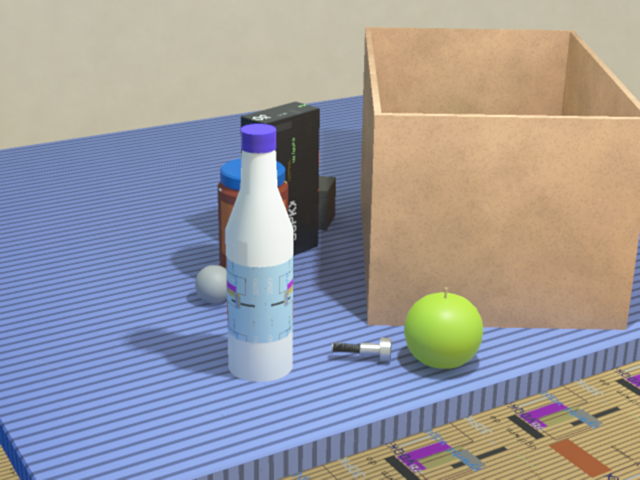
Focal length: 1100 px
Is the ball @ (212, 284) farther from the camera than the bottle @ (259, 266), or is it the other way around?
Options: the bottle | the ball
the ball
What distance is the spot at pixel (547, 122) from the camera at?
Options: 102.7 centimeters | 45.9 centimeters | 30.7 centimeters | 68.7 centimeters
102.7 centimeters
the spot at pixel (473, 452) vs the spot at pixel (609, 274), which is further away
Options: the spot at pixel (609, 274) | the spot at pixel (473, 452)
the spot at pixel (473, 452)
